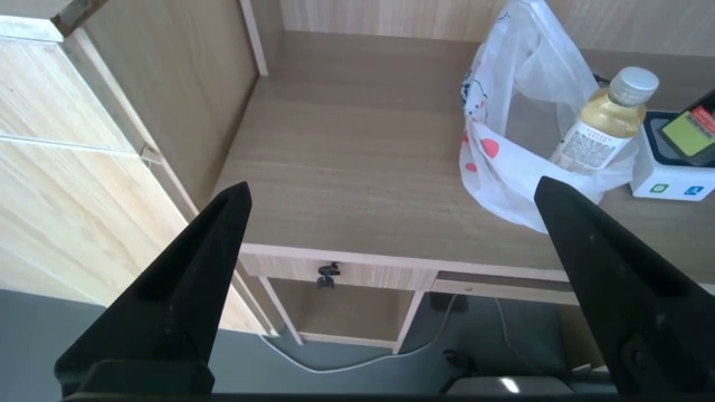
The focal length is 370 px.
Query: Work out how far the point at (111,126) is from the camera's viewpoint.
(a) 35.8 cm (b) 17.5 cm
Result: (a) 35.8 cm
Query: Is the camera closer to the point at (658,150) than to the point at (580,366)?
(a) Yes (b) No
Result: (a) Yes
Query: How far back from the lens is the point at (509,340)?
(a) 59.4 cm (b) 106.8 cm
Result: (b) 106.8 cm
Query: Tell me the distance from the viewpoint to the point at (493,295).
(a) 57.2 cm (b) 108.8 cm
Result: (a) 57.2 cm
